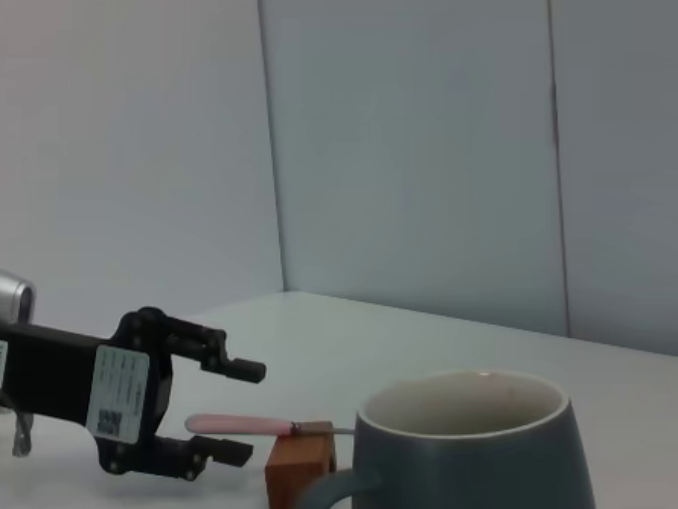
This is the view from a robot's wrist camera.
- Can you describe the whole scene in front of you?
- A dark grey-green mug with a pale inside stands in the foreground on a white surface, beside a reddish-brown block with a pink-handled utensil lying across it. A black robotic gripper with a white label reaches in from the left. Plain pale panels rise behind everything.
- What depth does the camera see the point at (422,96) at? Answer in a sentence.
- The distance between the lens and the point at (422,96) is 86.4 centimeters.
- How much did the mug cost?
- I can't tell from the photo.
- Say whether the spot at pixel (159,447) is located less than 34 centimeters from the camera that shot this. Reply YES or NO.
- NO
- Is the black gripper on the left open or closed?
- It is open, with its two fingers spread apart.
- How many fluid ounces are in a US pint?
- There are 16 US fluid ounces in a US pint.
